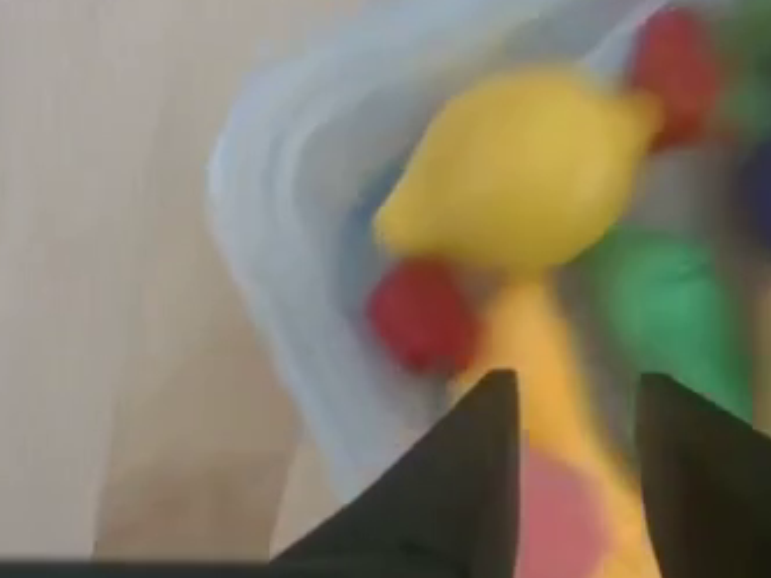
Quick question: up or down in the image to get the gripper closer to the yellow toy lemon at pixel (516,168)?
Up.
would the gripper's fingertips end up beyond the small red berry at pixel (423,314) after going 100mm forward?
Yes.
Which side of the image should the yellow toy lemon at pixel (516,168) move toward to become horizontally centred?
Left.
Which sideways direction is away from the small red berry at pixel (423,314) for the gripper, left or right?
Right.
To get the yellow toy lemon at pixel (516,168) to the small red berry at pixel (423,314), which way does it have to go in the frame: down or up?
Down.
